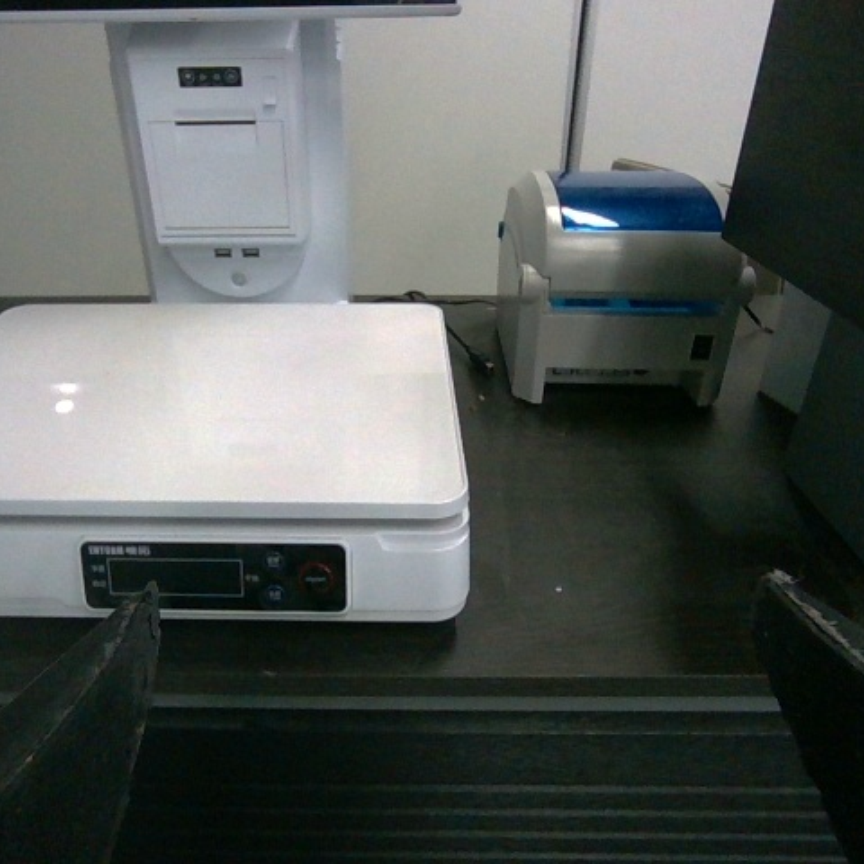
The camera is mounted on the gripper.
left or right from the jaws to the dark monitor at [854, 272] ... right
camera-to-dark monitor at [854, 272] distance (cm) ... 37
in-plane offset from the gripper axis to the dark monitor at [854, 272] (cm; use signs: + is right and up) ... 22, -4
